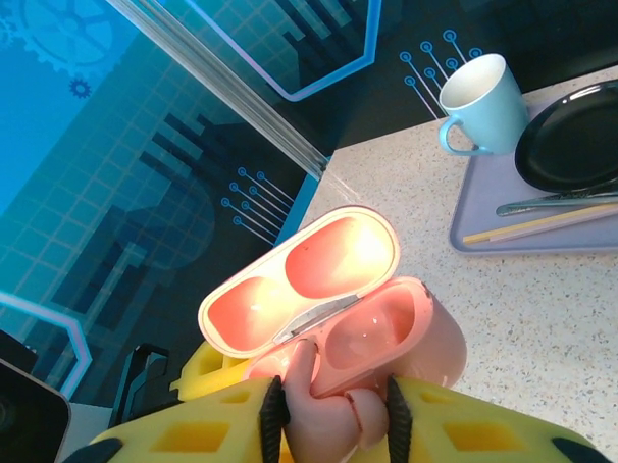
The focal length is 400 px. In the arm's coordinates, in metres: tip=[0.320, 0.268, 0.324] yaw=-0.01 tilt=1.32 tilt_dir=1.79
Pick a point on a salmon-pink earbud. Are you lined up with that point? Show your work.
Salmon-pink earbud: at (332, 428)
Going straight down, the gripper lands at: (333, 397)
Gap right in the image ≈ 0.003 m
Gap up in the image ≈ -0.009 m
Image right, in the arm's axes = (cos(yaw), sin(yaw)) = (cos(-0.01), sin(-0.01)) = (1.000, -0.010)
Image up, in the arm's axes = (-sin(yaw), cos(yaw)) = (0.010, 1.000)
Move = gap right × image right + gap up × image up = 0.003 × (1.000, -0.010) + (-0.009) × (0.010, 1.000) = (0.003, -0.009) m
Target = tip + move = (0.320, 0.268) + (0.003, -0.009) = (0.323, 0.259) m
Distance to move = √(0.003² + (-0.009)²) = 0.009 m
Lined up (within 0.02 m)? 0.009 < 0.02, so yes
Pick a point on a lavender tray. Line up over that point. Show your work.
Lavender tray: at (571, 240)
Going straight down, the gripper lands at: (333, 397)
Gap right in the image ≈ 0.055 m
Gap up in the image ≈ 0.244 m
Image right, in the arm's axes = (cos(yaw), sin(yaw)) = (cos(-0.01), sin(-0.01)) = (1.000, -0.010)
Image up, in the arm's axes = (-sin(yaw), cos(yaw)) = (0.010, 1.000)
Move = gap right × image right + gap up × image up = 0.055 × (1.000, -0.010) + 0.244 × (0.010, 1.000) = (0.057, 0.243) m
Target = tip + move = (0.320, 0.268) + (0.057, 0.243) = (0.377, 0.511) m
Distance to move = √(0.057² + 0.243²) = 0.250 m
Lined up before the move (within 0.02 m)? 0.250 ≥ 0.02, so no
